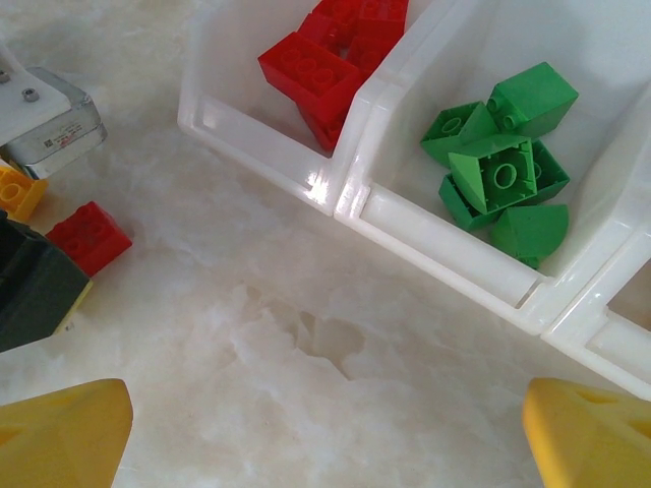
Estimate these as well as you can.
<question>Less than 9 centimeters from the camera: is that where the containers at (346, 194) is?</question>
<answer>no</answer>
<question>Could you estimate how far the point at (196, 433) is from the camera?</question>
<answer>0.209 meters</answer>
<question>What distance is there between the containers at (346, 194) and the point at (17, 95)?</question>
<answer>0.155 meters</answer>
